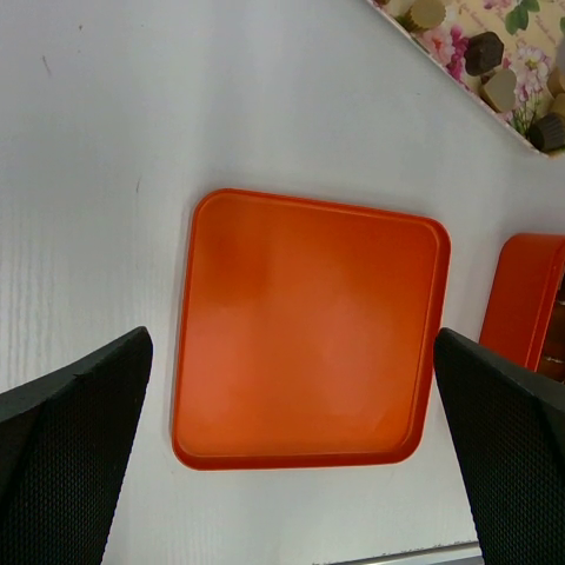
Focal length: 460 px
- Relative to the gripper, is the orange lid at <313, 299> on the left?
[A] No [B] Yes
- [A]
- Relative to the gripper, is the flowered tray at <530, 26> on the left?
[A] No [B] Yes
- [A]
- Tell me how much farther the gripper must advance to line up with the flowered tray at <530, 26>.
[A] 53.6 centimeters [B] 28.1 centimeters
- [B]
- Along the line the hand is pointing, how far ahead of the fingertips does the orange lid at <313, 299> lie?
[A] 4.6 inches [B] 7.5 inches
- [A]
